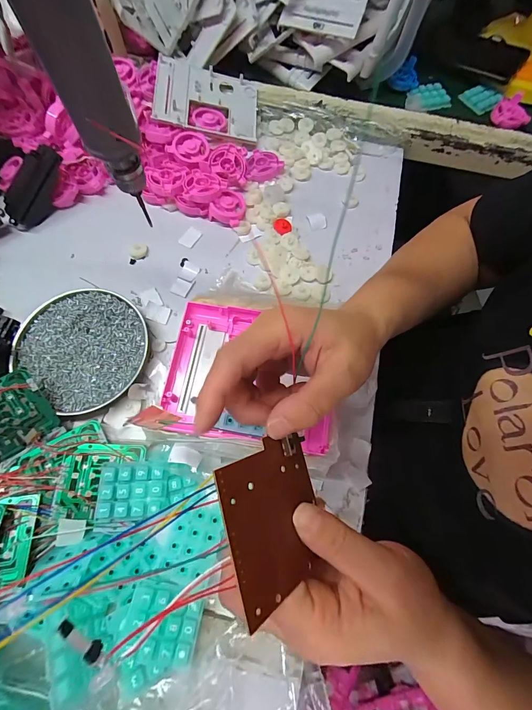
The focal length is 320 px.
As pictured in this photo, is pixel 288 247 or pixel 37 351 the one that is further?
pixel 288 247

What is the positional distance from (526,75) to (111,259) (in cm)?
68.7

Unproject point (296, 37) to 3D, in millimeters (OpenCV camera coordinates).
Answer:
(45, -462, 438)

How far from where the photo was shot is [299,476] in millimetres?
201

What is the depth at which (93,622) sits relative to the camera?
0.270 metres

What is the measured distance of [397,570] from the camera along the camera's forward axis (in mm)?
175

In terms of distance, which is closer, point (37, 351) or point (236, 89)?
point (37, 351)

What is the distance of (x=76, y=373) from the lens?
0.353 meters

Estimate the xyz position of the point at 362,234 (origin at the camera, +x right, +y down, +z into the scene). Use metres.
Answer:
(0.130, -0.163, 0.418)

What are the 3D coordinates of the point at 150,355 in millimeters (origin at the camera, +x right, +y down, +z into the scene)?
(-129, -2, 366)

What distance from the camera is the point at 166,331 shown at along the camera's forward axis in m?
0.378

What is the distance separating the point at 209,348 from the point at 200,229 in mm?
181

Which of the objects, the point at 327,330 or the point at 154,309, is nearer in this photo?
the point at 327,330

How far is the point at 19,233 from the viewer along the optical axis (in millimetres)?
414

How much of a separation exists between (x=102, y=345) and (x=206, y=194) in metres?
0.220

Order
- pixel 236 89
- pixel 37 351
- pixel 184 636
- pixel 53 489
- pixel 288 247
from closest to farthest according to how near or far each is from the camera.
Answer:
pixel 184 636, pixel 53 489, pixel 37 351, pixel 288 247, pixel 236 89

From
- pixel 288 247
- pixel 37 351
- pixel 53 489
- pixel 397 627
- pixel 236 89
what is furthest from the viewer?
pixel 236 89

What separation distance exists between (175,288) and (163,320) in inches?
1.67

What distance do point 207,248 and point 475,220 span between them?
30.3cm

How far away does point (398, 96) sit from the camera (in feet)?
1.570

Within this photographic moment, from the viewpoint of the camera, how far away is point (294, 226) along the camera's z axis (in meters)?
0.421

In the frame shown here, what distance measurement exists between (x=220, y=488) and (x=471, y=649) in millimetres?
172

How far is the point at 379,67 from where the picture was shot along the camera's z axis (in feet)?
1.477
